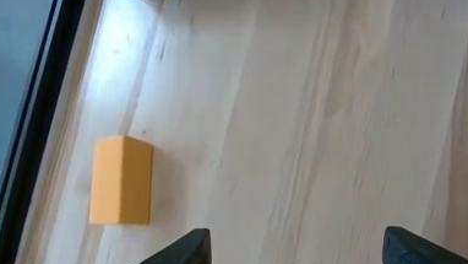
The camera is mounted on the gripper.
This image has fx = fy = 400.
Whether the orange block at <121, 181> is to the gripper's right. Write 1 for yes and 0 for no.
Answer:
0
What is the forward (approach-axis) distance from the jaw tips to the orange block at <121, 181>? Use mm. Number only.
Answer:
155
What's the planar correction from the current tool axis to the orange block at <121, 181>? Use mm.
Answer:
109 left and 37 down
